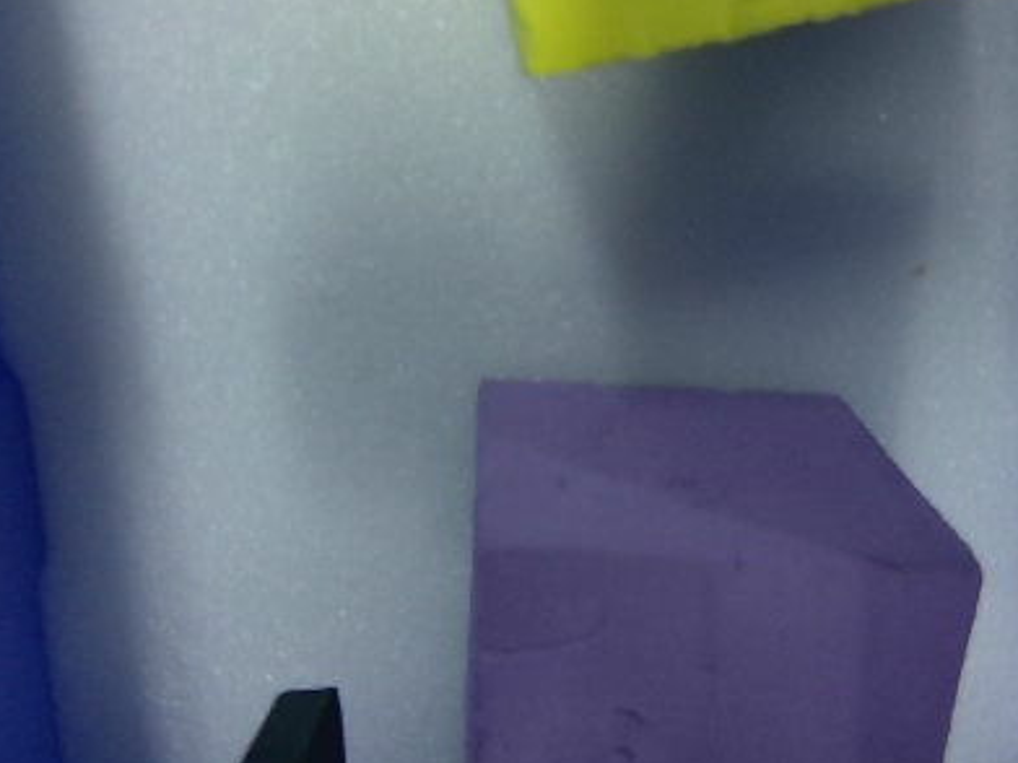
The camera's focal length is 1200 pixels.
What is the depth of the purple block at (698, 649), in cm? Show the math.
True span ≈ 5.8 cm
Edges: (472, 641), (963, 660)
Apparent span = sqrt((963 - 472)^2 + (660 - 641)^2) = 491 px
Distance from the camera = focal length * true span / apparent span = 1200 * 5.8 / 491 = 14.2 cm
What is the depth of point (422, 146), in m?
0.184
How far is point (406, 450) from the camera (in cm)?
19.5
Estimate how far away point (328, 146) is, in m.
0.182
